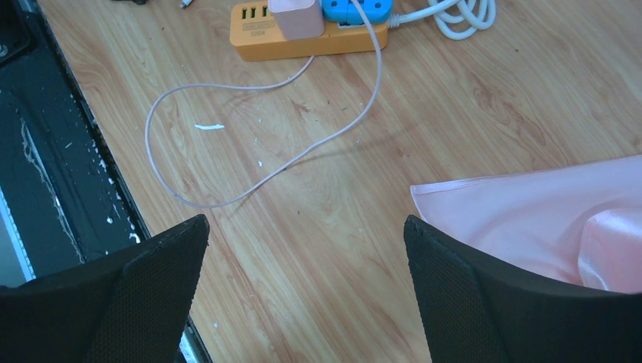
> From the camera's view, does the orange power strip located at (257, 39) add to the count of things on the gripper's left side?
Yes.
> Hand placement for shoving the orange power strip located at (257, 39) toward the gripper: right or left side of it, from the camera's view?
Left.
